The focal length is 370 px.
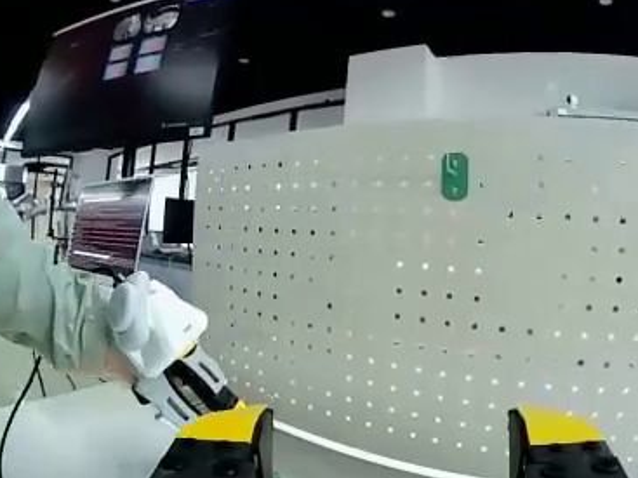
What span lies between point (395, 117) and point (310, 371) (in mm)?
2699

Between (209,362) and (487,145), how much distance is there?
33.4 centimetres

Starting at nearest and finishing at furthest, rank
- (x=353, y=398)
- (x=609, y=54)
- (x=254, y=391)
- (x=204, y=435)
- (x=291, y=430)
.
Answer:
(x=204, y=435) < (x=353, y=398) < (x=291, y=430) < (x=254, y=391) < (x=609, y=54)

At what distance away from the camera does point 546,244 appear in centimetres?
26.9

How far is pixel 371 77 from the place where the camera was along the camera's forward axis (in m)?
2.924

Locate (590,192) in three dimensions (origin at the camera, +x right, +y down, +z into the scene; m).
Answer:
(0.225, -0.041, 0.246)

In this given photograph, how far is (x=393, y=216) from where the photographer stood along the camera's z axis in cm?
34.8

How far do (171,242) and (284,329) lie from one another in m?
2.618

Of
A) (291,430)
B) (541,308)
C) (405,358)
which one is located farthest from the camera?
(291,430)

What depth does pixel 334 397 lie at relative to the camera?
0.389 metres

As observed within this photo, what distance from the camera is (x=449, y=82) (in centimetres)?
270.2

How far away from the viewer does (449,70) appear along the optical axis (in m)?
2.708

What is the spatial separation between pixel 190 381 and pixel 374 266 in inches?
8.44

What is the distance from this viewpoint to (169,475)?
0.063 m

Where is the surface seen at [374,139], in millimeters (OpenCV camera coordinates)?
(54, -100, 358)

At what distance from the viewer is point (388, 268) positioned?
1.153ft

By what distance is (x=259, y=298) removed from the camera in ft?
1.464

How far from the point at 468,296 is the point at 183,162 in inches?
218.79

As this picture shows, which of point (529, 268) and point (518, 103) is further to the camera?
point (518, 103)

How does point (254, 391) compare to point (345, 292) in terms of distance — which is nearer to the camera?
point (345, 292)

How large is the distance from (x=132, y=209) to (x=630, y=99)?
119.22 inches

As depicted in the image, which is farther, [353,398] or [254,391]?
[254,391]

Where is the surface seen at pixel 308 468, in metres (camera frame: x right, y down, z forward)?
(-0.021, 0.250, 0.348)
